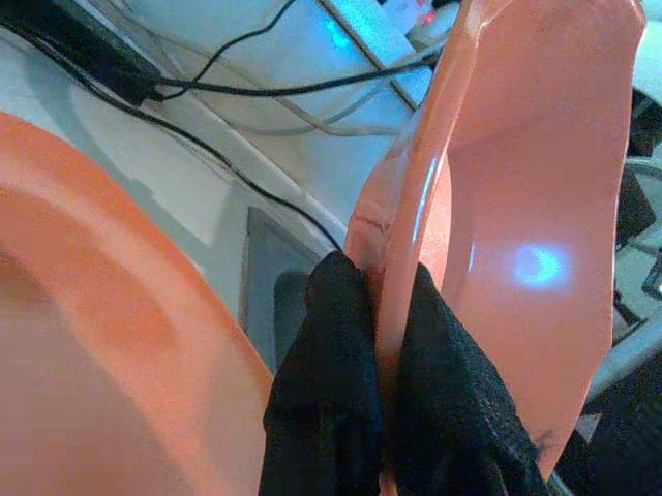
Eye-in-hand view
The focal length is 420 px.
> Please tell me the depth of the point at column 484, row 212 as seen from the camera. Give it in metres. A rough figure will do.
roughly 0.20 m
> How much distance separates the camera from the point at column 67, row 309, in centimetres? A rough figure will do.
roughly 17 cm
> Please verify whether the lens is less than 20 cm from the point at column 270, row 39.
no
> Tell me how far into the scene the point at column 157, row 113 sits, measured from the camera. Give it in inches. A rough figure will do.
roughly 17 in
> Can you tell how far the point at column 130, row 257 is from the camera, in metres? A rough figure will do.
roughly 0.21 m
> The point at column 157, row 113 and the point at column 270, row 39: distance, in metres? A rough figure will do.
roughly 0.13 m
